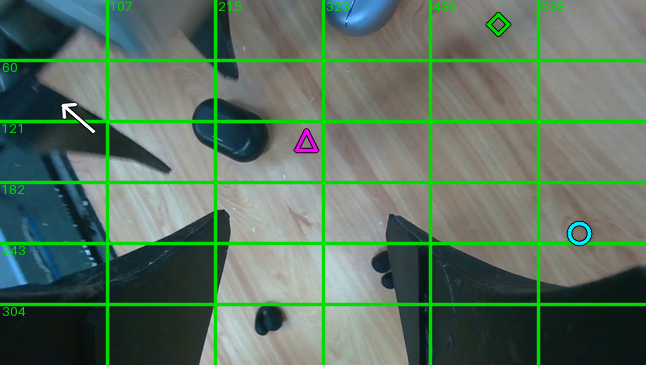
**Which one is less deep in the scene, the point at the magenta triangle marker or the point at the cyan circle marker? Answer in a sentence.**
Of the two, the point at the magenta triangle marker and the point at the cyan circle marker, the one nearest the camera is the point at the cyan circle marker.

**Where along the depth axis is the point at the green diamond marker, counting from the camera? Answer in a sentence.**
The photo places the point at the green diamond marker at a depth of 7.8 inches.

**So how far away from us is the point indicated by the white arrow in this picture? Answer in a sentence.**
The estimated depth of the point indicated by the white arrow from the camera is 4.2 inches.

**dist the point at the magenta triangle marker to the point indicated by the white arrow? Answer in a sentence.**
The actual distance between the point at the magenta triangle marker and the point indicated by the white arrow is close to 6.3 inches.

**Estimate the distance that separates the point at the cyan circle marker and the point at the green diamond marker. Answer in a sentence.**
The Euclidean distance from the point at the cyan circle marker to the point at the green diamond marker measures 5.3 inches.

